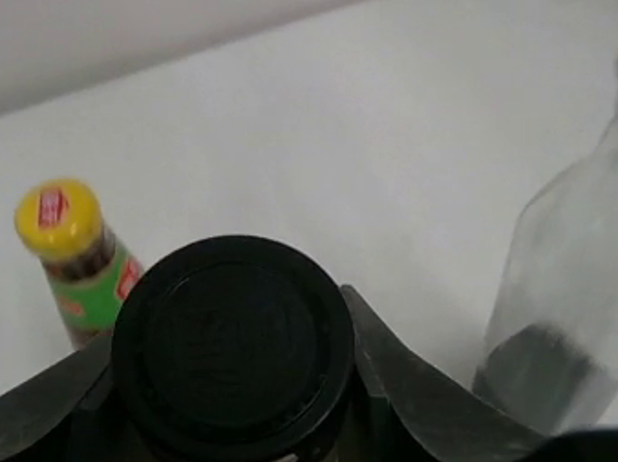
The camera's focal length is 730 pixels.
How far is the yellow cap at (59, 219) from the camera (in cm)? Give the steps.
Actual span ≈ 3.2 cm
Endpoints: (24, 243), (94, 196)
Span in the image = √((94 − 24)² + (243 − 196)²) = 84 px
Distance from the camera = focal length × actual span / span in the image = 730 × 3.2 / 84 = 27.8 cm
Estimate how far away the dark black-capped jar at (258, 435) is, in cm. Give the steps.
Actual span ≈ 2.7 cm
Endpoints: (140, 433), (337, 437)
Span in the image = √((337 − 140)² + (437 − 433)²) = 197 px
Distance from the camera = focal length × actual span / span in the image = 730 × 2.7 / 197 = 10.0 cm
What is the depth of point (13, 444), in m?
0.072
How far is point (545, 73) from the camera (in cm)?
55.7
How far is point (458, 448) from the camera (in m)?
0.070
